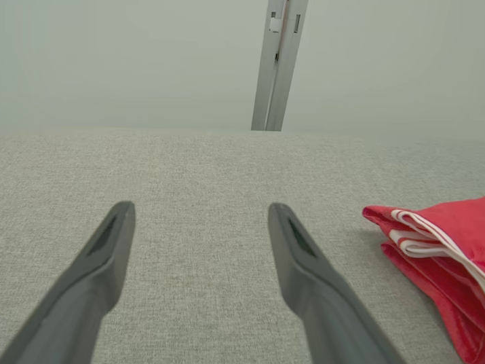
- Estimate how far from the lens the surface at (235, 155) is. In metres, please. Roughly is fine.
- Around 0.41 metres.
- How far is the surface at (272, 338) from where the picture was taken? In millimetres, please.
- That's 209 millimetres.
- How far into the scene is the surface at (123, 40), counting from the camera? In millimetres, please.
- I'd estimate 674 millimetres.
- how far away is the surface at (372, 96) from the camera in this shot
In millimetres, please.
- It's 828 millimetres away.
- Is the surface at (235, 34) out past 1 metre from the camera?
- No.
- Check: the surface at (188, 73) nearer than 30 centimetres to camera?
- No.
